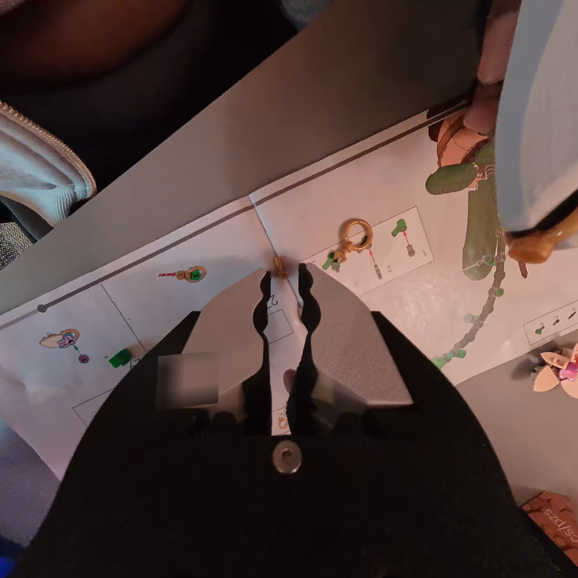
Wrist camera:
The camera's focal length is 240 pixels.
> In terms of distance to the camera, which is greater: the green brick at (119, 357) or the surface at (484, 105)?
The green brick at (119, 357)
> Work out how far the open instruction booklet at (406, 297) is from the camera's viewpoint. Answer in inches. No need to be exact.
6 in
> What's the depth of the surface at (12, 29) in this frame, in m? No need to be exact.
0.13 m
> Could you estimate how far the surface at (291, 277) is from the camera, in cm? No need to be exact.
15 cm
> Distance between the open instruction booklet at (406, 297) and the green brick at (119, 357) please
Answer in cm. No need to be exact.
19 cm
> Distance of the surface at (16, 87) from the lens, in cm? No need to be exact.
16 cm
